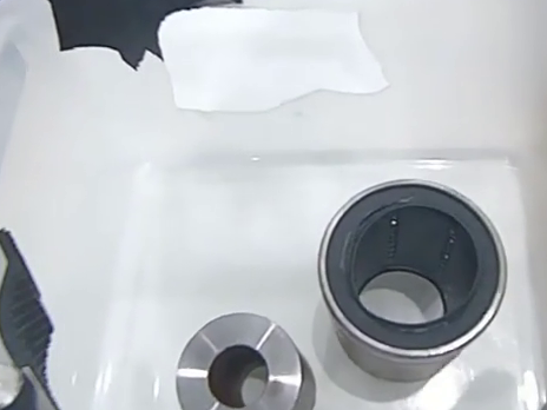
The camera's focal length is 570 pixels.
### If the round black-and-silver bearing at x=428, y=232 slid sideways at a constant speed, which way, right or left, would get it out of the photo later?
left

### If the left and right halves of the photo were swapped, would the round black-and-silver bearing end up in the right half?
no

